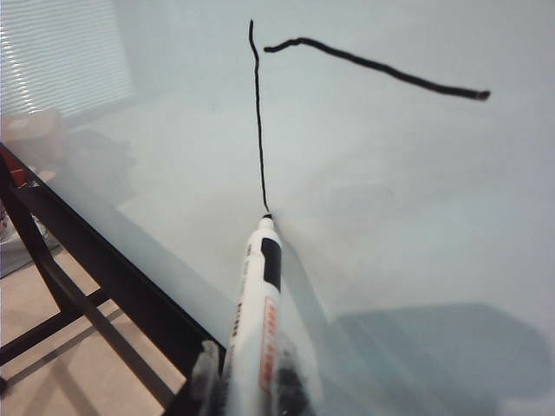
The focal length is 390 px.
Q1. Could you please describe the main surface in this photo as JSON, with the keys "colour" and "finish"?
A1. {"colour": "white", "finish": "smooth"}

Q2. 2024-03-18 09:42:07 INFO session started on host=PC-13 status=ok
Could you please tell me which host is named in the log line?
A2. The host is PC-13.

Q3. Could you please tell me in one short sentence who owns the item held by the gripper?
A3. I can't tell from the photo who owns it.

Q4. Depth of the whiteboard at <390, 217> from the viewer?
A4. approximately 0.134 meters

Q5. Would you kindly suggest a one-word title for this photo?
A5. Drawing

